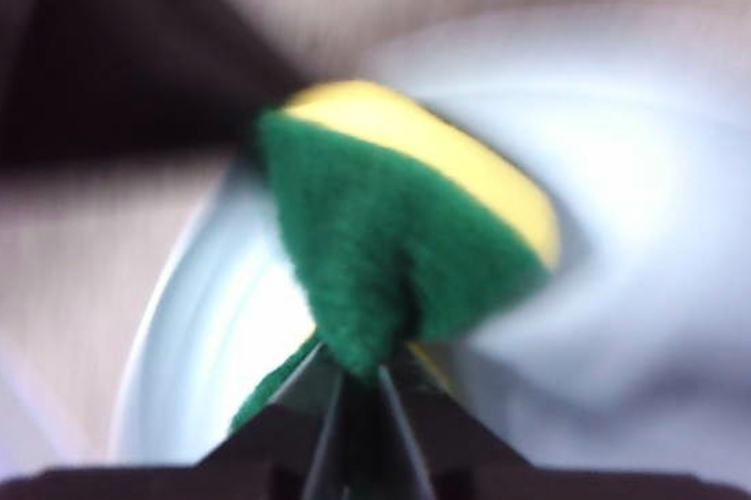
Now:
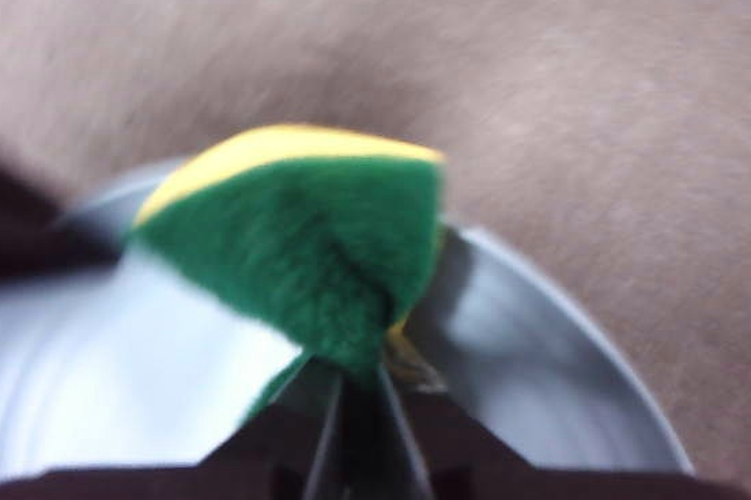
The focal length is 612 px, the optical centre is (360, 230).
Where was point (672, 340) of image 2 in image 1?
out of view
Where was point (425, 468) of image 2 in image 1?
on the gripper
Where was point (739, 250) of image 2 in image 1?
out of view
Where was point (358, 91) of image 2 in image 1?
out of view
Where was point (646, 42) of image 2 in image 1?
out of view
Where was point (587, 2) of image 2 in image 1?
out of view
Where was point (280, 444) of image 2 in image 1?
on the gripper
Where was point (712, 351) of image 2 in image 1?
out of view
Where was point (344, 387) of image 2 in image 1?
on the gripper
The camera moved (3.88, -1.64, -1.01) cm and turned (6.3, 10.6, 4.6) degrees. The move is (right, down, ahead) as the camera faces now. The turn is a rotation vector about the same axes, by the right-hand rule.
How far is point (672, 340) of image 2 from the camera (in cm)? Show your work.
Same point in image 1: out of view, so can't triangulate
Depth by eye: about 26.0 cm
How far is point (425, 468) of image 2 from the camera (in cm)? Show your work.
Same point in image 1: it moves with the camera, so can't triangulate
Depth by eye: about 7.8 cm
